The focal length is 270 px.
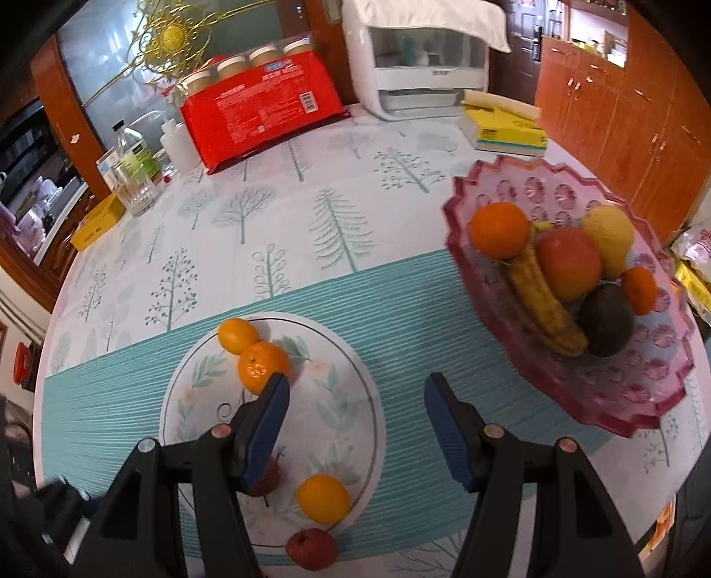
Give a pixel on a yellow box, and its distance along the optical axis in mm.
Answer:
(502, 128), 303 mm

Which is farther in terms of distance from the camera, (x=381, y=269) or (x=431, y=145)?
(x=431, y=145)

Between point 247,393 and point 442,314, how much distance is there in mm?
171

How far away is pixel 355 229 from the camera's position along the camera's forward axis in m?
0.276

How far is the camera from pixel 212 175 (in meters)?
0.409

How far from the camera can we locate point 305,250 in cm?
27.0

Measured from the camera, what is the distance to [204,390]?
0.667 ft

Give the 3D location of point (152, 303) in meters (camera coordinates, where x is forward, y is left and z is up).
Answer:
(0.266, 0.251, 0.004)

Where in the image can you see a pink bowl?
[622,400]

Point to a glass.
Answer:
(137, 178)

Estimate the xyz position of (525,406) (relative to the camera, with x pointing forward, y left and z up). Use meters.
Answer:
(0.166, -0.127, -0.075)

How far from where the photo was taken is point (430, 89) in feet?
1.183

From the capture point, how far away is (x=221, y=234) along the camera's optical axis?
0.306m

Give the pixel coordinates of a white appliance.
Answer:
(421,66)

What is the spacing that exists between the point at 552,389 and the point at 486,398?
0.071m

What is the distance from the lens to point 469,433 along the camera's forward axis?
7.4 centimetres

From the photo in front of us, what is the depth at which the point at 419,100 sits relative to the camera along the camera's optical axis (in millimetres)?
392

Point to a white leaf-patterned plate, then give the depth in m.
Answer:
(347, 392), 0.192 m

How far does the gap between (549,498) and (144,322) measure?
373 mm

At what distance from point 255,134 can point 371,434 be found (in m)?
0.479

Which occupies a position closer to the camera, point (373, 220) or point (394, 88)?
point (373, 220)

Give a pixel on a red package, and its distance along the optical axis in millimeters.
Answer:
(262, 111), 364 millimeters

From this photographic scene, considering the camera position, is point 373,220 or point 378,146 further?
point 378,146
